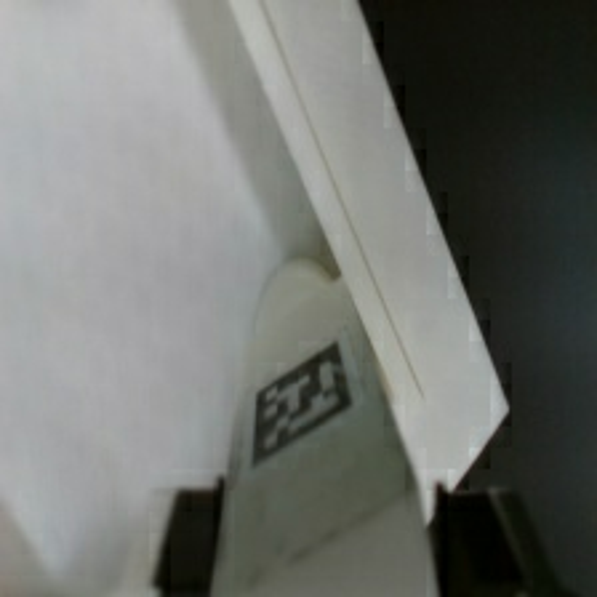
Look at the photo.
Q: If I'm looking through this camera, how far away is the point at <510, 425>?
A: About 16.3 centimetres.
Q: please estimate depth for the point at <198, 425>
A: About 15.1 centimetres.
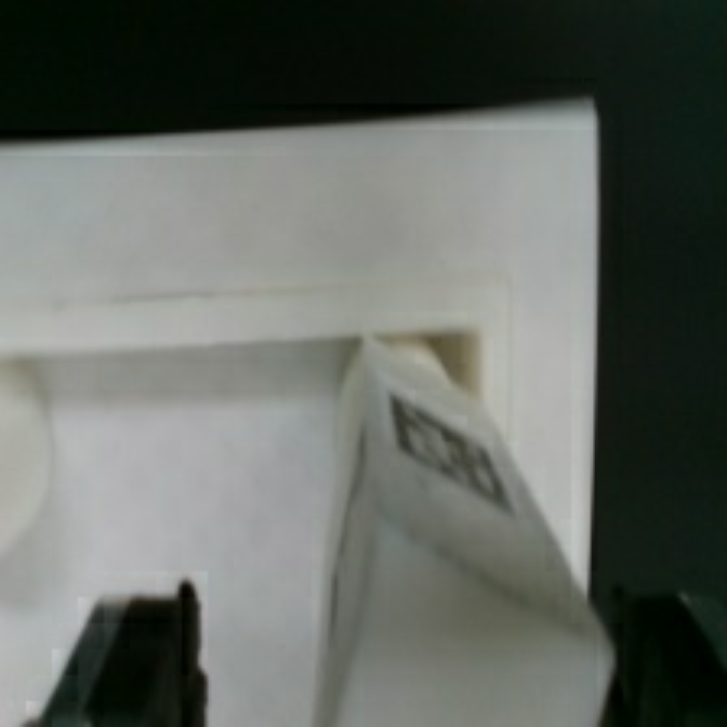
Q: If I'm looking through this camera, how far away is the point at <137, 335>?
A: About 11.7 centimetres.
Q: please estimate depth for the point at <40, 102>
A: About 13.7 centimetres.
